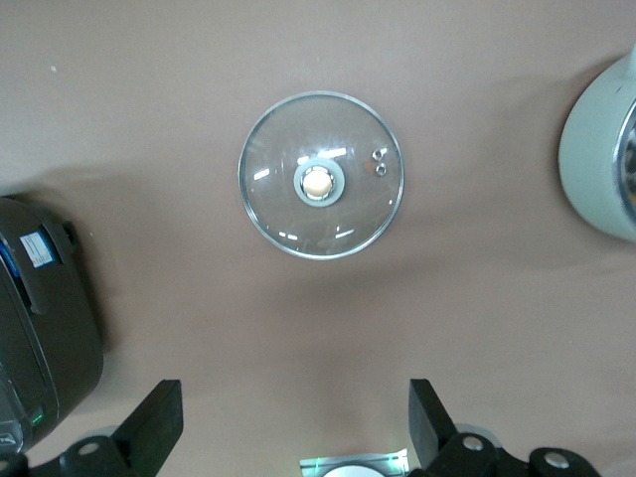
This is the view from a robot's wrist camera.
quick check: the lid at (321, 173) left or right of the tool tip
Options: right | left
right
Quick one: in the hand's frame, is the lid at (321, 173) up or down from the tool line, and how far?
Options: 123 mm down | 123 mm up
123 mm up
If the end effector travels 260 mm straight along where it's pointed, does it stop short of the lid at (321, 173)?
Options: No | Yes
Yes
